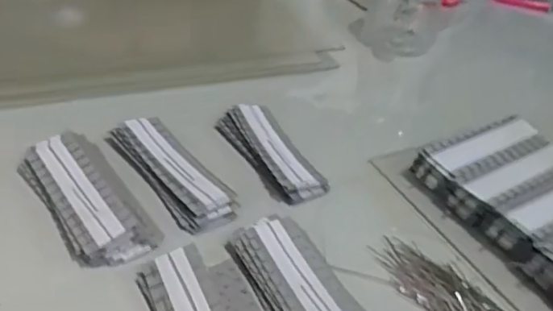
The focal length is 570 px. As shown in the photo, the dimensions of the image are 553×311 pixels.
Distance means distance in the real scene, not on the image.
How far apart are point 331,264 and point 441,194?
0.13 metres

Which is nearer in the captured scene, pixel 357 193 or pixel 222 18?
pixel 357 193

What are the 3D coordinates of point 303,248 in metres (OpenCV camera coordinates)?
(0.019, 0.067, 0.410)

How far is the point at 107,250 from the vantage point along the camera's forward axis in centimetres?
38.8

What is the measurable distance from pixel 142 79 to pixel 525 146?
36.6 cm

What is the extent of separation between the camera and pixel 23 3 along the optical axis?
73.6 cm

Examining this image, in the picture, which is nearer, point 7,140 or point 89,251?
point 89,251

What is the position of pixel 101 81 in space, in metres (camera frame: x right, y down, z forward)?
(-0.168, -0.071, 0.548)

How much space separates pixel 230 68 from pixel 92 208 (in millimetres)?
244

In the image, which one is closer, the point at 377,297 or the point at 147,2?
the point at 377,297

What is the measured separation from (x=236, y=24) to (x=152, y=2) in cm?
15.3

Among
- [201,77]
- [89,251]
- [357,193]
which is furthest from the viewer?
[201,77]

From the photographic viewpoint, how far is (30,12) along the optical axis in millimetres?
777

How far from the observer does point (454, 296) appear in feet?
1.30

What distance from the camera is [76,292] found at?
423 millimetres

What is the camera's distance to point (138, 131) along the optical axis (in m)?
0.50

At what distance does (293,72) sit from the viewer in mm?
631

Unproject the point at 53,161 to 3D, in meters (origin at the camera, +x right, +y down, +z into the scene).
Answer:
(-0.176, 0.005, 0.448)

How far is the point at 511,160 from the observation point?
48.7 cm

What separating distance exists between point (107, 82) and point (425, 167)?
12.12 inches

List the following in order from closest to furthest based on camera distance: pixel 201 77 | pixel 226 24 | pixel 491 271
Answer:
pixel 491 271
pixel 201 77
pixel 226 24

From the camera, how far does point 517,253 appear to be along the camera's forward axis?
42.9 centimetres

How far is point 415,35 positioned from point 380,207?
29.9cm
